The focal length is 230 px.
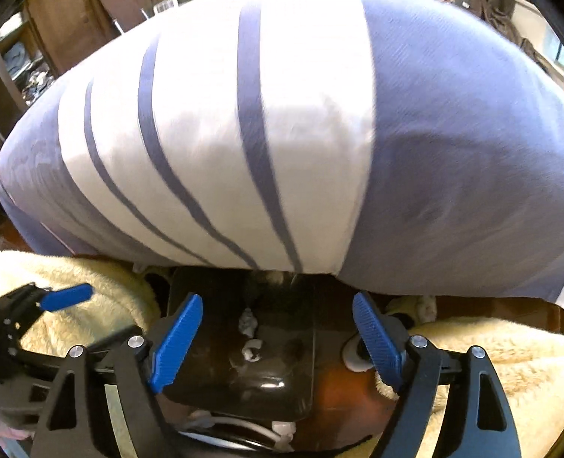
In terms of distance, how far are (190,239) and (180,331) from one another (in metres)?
0.104

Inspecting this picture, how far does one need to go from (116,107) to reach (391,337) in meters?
0.167

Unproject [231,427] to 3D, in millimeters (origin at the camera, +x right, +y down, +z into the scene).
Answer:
(-90, 365, 298)

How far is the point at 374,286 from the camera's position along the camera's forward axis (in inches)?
8.99

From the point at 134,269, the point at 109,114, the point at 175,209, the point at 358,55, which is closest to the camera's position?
the point at 358,55

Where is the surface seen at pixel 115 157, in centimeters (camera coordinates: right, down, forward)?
(-9.4, -4.2, 10.1)

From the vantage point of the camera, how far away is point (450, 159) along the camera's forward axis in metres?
0.074

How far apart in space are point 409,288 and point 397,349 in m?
0.166

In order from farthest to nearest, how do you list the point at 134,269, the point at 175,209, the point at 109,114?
the point at 134,269 → the point at 175,209 → the point at 109,114

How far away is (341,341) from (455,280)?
1.009ft

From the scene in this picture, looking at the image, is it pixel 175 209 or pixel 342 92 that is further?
pixel 175 209

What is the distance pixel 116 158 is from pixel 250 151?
81mm

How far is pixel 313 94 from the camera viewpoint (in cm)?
7.3

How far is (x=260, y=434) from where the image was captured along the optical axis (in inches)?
11.23

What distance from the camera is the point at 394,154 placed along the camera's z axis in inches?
3.13

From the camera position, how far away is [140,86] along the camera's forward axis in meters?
0.080

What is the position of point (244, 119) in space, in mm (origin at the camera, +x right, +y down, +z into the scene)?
(-14, -43, 82)

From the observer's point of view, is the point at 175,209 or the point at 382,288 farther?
the point at 382,288

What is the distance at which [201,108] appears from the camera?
82mm

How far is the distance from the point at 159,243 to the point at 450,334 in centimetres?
34.1

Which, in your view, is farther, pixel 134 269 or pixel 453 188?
pixel 134 269

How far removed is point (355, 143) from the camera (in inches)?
3.16

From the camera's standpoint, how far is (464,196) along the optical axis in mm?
84
